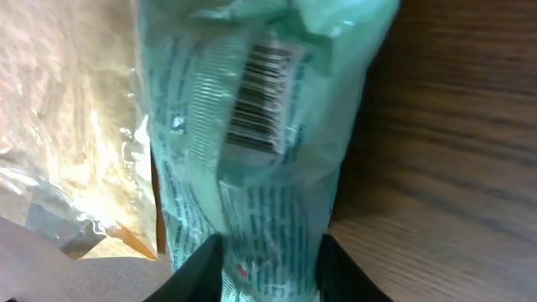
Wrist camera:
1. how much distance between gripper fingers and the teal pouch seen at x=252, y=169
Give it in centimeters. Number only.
4
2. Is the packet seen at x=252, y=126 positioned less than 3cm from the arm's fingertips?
no
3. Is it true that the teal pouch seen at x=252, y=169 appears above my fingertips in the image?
yes
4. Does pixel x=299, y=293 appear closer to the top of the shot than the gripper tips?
no
